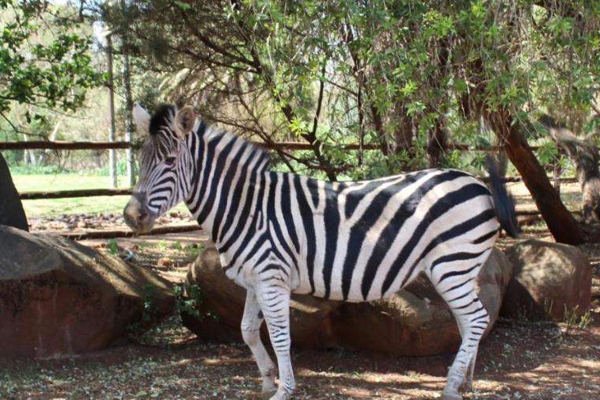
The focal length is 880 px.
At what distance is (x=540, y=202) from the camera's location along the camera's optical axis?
12.3m

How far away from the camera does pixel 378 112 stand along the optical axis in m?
7.00

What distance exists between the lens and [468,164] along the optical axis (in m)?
8.89

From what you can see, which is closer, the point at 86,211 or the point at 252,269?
the point at 252,269

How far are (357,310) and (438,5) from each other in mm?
2592

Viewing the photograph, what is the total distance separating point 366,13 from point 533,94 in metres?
1.55

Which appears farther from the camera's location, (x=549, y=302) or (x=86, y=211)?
(x=86, y=211)

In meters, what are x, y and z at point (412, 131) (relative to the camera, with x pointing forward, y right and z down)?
(8.78, 1.12, -0.67)

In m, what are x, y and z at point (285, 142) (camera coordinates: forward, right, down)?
(13.22, -0.22, -0.86)

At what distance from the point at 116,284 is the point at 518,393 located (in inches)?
134

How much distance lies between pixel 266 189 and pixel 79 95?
3.54 m

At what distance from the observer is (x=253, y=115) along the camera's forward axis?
10.8 metres

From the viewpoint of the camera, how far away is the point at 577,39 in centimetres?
643

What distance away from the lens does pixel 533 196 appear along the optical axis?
1225 cm

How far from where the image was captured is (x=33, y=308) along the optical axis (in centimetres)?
706

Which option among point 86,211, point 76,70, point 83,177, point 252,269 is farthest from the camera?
point 83,177

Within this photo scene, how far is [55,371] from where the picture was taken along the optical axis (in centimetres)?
706

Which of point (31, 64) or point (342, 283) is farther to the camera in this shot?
point (31, 64)

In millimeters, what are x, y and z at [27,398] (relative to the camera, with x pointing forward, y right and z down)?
(6497, -2015, 1462)

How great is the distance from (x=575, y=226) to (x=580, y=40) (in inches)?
268

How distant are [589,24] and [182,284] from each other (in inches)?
160

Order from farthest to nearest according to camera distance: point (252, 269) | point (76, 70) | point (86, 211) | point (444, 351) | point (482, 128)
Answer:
point (86, 211)
point (482, 128)
point (76, 70)
point (444, 351)
point (252, 269)

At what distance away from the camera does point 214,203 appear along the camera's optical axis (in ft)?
21.5
